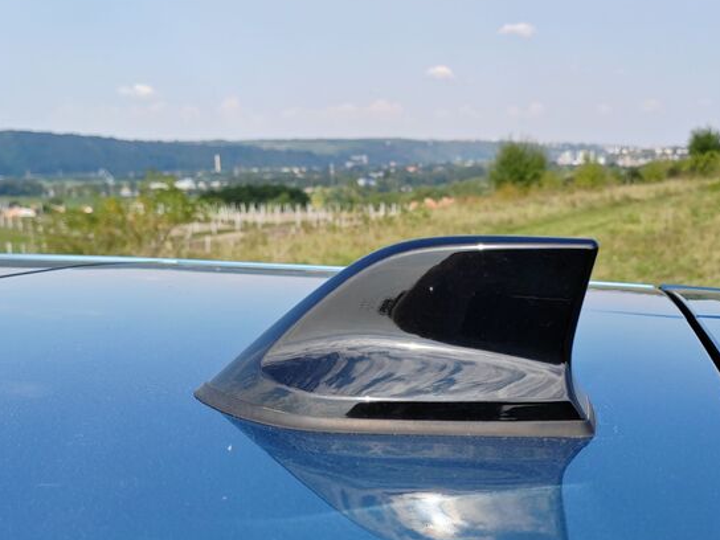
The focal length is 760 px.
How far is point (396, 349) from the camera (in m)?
0.274
